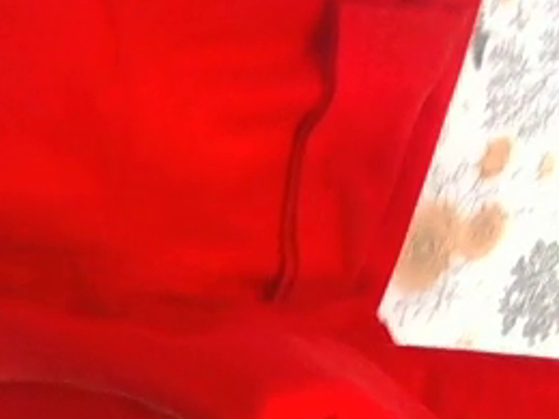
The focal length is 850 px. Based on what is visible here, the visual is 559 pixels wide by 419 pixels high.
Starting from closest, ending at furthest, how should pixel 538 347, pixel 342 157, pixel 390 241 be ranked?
pixel 342 157
pixel 390 241
pixel 538 347

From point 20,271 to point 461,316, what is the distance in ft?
0.836

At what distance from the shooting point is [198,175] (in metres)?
0.301

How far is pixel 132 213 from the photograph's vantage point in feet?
0.954

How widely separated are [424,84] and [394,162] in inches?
1.27

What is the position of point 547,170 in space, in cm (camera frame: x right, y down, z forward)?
(13.9, -1.9, 45.0)

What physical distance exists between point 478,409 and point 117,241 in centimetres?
13.2

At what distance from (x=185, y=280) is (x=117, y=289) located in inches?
1.10

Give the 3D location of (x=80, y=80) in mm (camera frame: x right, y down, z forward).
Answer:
(-61, -39, 265)

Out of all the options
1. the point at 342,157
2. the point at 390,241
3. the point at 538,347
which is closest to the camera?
the point at 342,157

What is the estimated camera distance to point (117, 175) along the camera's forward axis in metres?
0.283

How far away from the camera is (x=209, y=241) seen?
1.027 feet

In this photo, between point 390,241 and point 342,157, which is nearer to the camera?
point 342,157

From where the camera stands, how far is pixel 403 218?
37.5 cm

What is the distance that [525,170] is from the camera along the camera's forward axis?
1.434 feet

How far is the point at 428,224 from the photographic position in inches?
15.88

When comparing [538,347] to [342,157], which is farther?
[538,347]

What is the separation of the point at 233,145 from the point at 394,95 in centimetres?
7.2

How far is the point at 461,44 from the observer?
0.360 meters

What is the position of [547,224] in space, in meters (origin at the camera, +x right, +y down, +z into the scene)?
(0.146, 0.009, 0.467)

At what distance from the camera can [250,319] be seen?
1.072 feet

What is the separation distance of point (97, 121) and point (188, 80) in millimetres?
35
